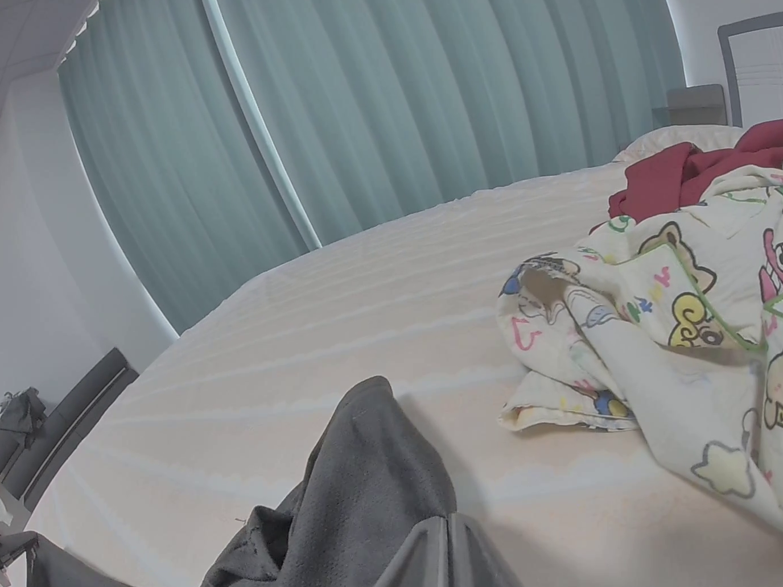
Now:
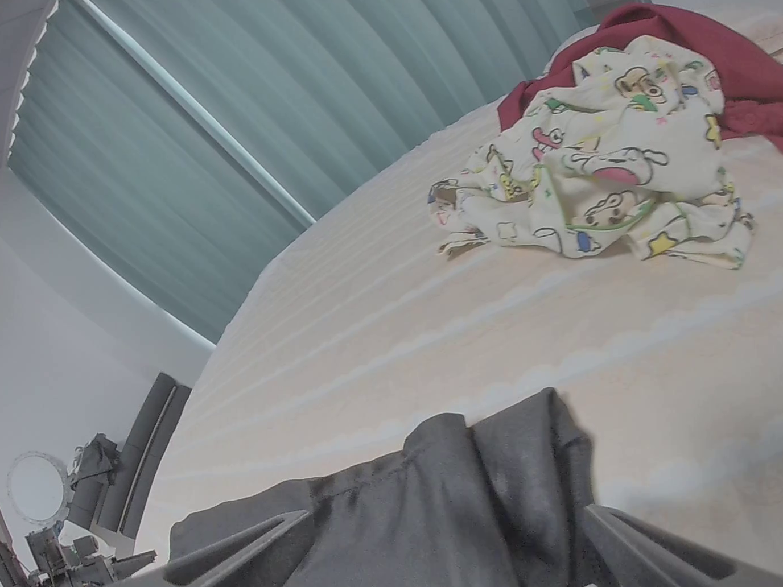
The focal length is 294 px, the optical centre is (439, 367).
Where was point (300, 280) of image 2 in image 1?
[265, 318]
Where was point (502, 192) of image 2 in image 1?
[664, 326]
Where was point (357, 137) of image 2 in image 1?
[394, 173]
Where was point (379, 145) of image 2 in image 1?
[414, 189]
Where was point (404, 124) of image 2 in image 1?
[448, 177]
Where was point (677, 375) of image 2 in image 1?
out of view
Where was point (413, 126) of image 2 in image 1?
[457, 182]
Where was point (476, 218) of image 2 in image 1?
[632, 386]
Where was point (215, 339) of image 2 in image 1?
[180, 332]
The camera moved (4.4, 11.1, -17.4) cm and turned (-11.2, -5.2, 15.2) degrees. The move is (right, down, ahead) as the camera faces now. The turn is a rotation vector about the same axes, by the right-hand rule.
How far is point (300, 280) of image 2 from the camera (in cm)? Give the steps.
In image 1: (265, 318)
Lens distortion: too large to triangulate
Estimated depth: about 68.4 cm
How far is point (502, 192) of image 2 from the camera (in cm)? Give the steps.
In image 1: (664, 326)
Lens distortion: too large to triangulate
Estimated depth: about 27.8 cm
